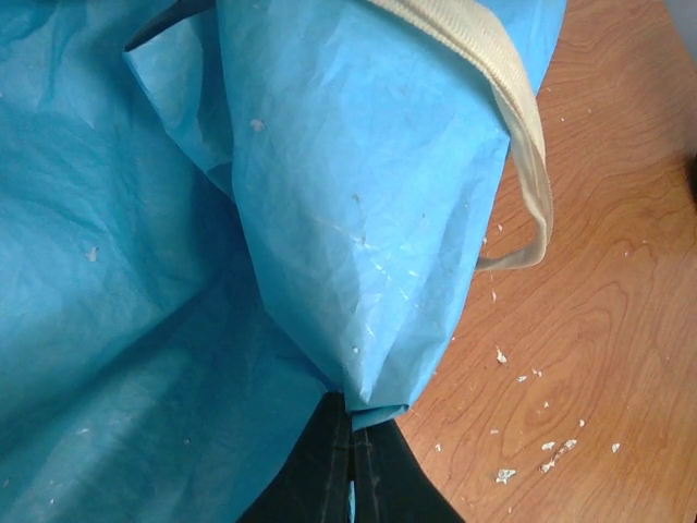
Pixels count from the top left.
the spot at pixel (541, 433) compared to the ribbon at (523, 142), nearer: ribbon at (523, 142)
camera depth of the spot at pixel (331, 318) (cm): 8
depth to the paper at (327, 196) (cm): 8
